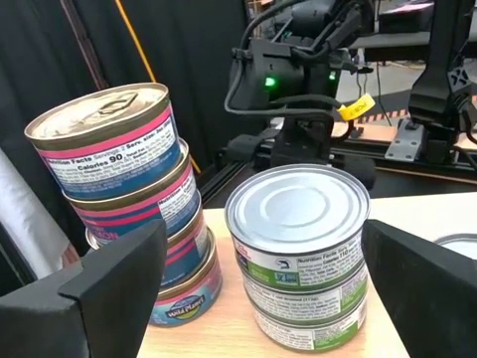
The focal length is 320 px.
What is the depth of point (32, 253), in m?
1.197
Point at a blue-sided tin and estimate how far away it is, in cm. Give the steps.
Position in the image: (167, 200)
Edges: (90, 231), (194, 179)
Apparent size = √((194 - 90)² + (231 - 179)²) = 116 px
Physical size ≈ 7.4 cm
Depth = focal length · physical size / apparent size = 320 · 7.4 / 116 = 20.4 cm
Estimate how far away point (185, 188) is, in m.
0.211
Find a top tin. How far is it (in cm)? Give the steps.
Position in the image: (297, 209)
Edges: (226, 209), (369, 209)
Apparent size = 369 - 226 = 143 px
Physical size ≈ 8.5 cm
Depth = focal length · physical size / apparent size = 320 · 8.5 / 143 = 19.0 cm
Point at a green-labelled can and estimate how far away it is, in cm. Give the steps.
Position in the image: (313, 308)
Edges: (251, 302), (365, 293)
Apparent size = √((365 - 251)² + (302 - 293)²) = 114 px
Physical size ≈ 7.2 cm
Depth = focal length · physical size / apparent size = 320 · 7.2 / 114 = 20.2 cm
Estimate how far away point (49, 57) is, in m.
1.329
